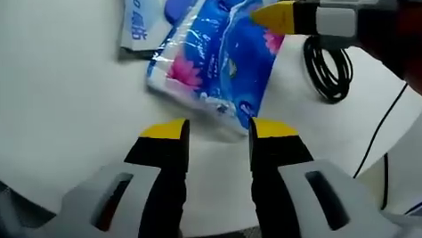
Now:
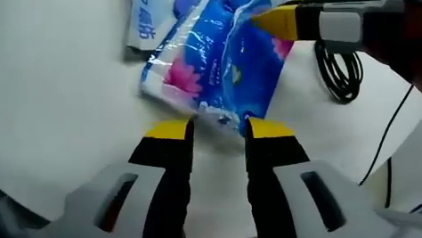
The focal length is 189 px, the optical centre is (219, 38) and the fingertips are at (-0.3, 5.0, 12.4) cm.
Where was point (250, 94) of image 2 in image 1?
[245, 85]
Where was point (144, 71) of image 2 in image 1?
[149, 68]
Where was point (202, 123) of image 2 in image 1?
[202, 112]
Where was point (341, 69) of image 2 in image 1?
[330, 69]
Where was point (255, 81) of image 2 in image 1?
[249, 74]
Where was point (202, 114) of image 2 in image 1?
[202, 104]
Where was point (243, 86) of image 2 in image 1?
[239, 78]
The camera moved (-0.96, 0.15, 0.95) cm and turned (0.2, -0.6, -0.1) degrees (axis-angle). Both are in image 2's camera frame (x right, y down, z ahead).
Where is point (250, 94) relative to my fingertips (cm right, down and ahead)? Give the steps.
Match in image 1: (245, 85)
Lens distortion: too large to triangulate
Depth by eye ≈ 15.3 cm
Right of the camera ≈ 2.6 cm
Down from the camera ≈ 4.7 cm
From the fingertips = (right, down, depth) − fingertips = (2.6, 4.7, 15.3) − (-0.3, 5.0, 12.4) = (2.9, -0.3, 2.9) cm
Between the fingers? no
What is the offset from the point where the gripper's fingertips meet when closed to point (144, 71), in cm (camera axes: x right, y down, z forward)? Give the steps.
Match in image 1: (149, 68)
Lens distortion: small
Corrected for the turn = (149, 68) rotated by (-0.2, 0.6, 0.1) degrees = (151, 68)
Parallax in x = 151 − 144 = 7 px, too small to triangulate
Depth by eye ≈ 13.0 cm
Right of the camera ≈ -5.5 cm
Down from the camera ≈ 2.5 cm
From the fingertips = (right, down, depth) − fingertips = (-5.5, 2.5, 13.0) − (-0.3, 5.0, 12.4) = (-5.2, -2.5, 0.6) cm
Between the fingers? no
